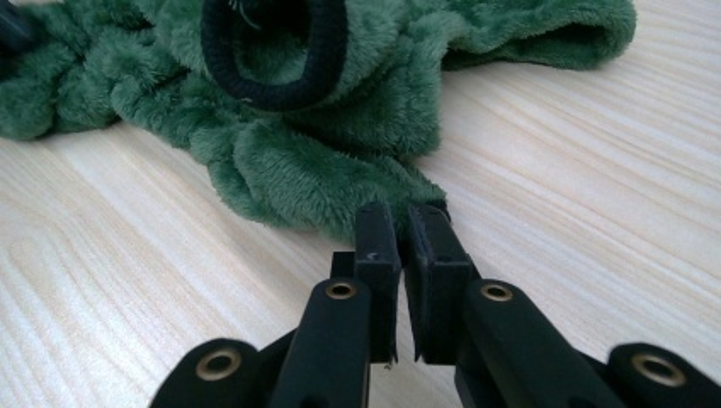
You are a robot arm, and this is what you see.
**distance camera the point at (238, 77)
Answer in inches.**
5 in

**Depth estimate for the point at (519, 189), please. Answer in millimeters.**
155 mm

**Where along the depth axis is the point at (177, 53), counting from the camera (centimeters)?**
15 cm

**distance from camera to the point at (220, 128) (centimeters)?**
15 cm

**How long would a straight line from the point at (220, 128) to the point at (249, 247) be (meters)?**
0.05 m

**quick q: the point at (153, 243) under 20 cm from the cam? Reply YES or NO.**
YES

